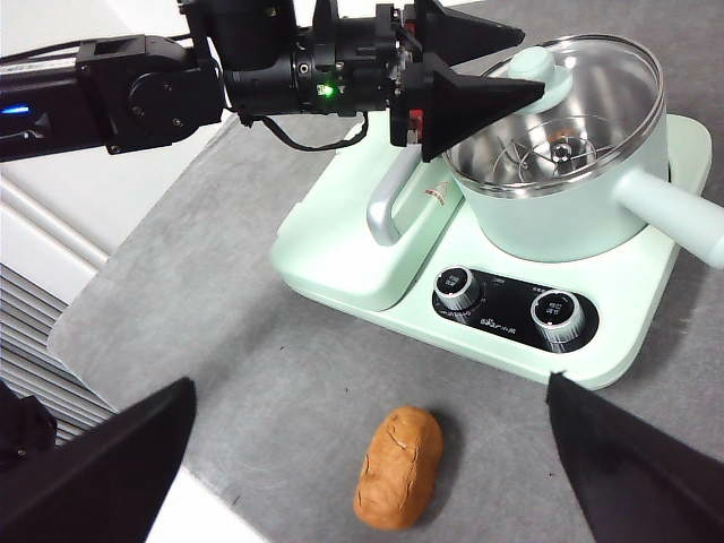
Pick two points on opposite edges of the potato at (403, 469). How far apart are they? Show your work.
True size ≈ 5.7 cm
Edge pixels: (364, 459), (435, 478)
Size in pixels = √((435 - 364)² + (478 - 459)²) = 73 px
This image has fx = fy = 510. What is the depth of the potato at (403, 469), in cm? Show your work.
Depth = focal length · true size / size in pixels = 510 · 5.7 / 73 = 39.8 cm
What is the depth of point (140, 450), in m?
0.098
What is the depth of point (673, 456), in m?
0.083
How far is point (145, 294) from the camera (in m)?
0.760
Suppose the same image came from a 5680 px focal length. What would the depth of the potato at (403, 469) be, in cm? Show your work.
Depth = focal length · true size / size in pixels = 5680 · 5.7 / 73 = 443.5 cm
